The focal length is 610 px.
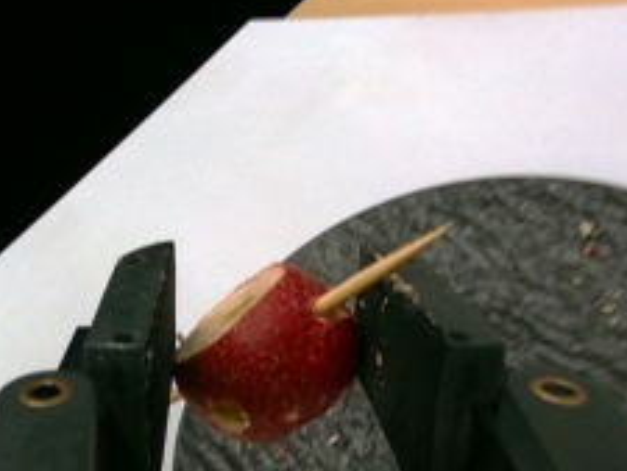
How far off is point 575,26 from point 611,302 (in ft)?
0.66

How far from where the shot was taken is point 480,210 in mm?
264

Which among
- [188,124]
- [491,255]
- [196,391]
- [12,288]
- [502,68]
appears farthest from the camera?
[188,124]

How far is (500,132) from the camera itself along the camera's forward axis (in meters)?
0.32

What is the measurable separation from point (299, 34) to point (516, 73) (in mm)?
224

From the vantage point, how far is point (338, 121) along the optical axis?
399mm

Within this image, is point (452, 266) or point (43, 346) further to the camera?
point (43, 346)

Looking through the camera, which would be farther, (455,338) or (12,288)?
(12,288)

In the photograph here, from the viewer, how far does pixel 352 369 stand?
98 mm

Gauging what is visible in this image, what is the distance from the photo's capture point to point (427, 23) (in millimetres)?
434

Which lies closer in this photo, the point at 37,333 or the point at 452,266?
the point at 452,266

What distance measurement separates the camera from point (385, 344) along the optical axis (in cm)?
9.1

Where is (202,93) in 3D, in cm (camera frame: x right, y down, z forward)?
(-10.0, -12.6, 53.2)

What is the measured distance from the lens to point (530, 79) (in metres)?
0.34

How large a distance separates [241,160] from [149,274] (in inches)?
13.21

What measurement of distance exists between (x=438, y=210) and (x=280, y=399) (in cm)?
19.4

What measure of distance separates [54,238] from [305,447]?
0.33 m

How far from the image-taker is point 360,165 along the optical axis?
14.02 inches

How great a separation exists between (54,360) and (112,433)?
317 millimetres

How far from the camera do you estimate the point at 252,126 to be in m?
0.45

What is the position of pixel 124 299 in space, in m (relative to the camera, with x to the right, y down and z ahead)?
(-0.027, 0.009, 0.082)

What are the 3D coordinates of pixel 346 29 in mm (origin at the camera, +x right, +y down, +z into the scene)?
(24, -161, 486)

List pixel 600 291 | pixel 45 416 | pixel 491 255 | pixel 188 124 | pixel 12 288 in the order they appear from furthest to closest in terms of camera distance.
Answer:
1. pixel 188 124
2. pixel 12 288
3. pixel 491 255
4. pixel 600 291
5. pixel 45 416
